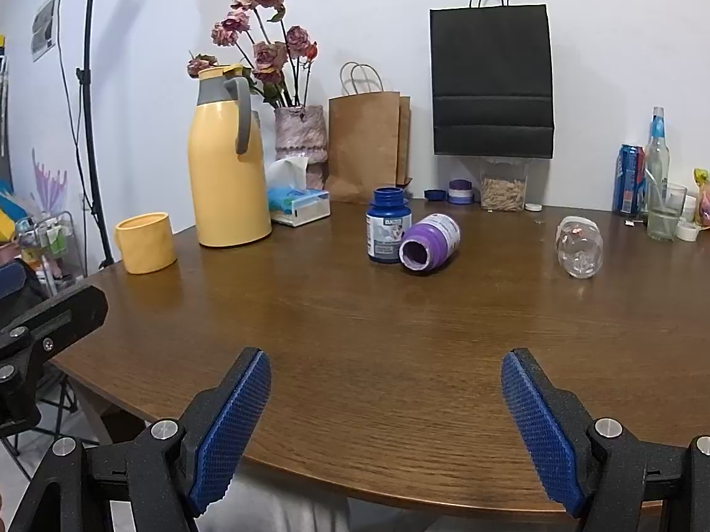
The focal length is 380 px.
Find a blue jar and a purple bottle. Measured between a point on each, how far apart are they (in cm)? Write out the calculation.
Blue jar: pixel (390, 215), depth ≈ 51.7 cm
Purple bottle: pixel (431, 240), depth ≈ 48.0 cm
Offset across the image ≈ 6.2 cm
Depth offset = 51.7 - 48.0 = 3.7 cm
Total distance = √(offset across the image² + depth offset²) = √(6.2² + 3.7²) = 7.2 cm
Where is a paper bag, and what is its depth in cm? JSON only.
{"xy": [369, 125], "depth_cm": 85.7}
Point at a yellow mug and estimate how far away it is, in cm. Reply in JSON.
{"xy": [144, 240], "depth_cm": 50.1}
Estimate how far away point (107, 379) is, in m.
0.27
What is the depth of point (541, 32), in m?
0.62
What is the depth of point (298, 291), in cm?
46.0
